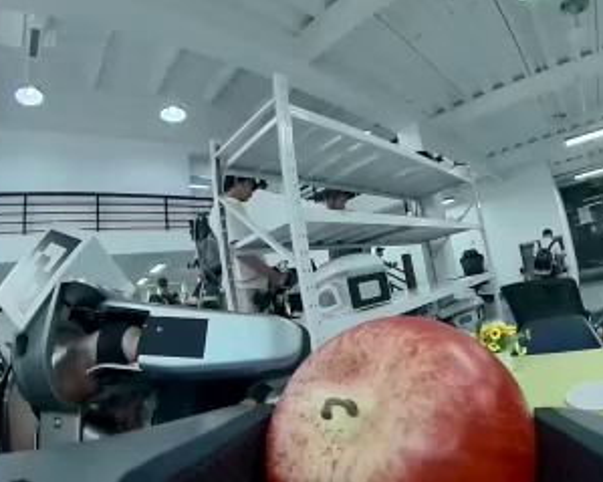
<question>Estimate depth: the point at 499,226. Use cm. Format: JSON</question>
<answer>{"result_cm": 512.9}</answer>
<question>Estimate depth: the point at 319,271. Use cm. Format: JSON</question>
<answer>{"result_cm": 147.6}</answer>
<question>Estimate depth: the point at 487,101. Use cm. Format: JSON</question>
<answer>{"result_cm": 273.0}</answer>
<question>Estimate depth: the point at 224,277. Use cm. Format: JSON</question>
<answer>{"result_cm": 148.4}</answer>
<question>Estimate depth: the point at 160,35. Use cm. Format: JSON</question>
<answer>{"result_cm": 165.2}</answer>
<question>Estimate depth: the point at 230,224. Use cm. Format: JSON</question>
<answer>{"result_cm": 158.8}</answer>
